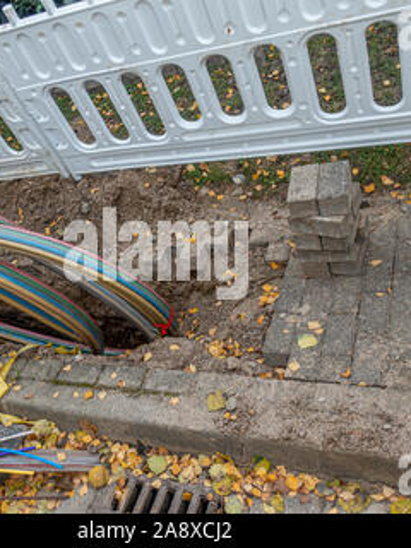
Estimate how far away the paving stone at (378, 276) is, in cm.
341.8
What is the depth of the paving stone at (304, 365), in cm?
314.1
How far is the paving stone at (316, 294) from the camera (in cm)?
346.3
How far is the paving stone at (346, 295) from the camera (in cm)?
339.4
